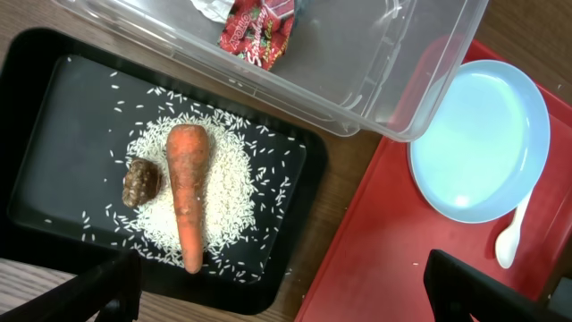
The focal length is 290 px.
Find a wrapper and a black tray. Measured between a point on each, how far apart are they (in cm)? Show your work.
Wrapper: pixel (260, 37), depth ≈ 26.3 cm
Black tray: pixel (54, 107), depth ≈ 25.7 cm
Offset across the image ≈ 19.6 cm
Depth offset = 26.3 − 25.7 = 0.6 cm
Straight-line distance = √(offset across the image² + depth offset²) = √(19.6² + 0.6²) = 19.6 cm
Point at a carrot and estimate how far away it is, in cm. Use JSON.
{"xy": [189, 191], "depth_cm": 25.9}
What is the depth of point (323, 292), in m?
0.329
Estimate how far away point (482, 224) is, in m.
0.362
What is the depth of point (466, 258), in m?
0.363
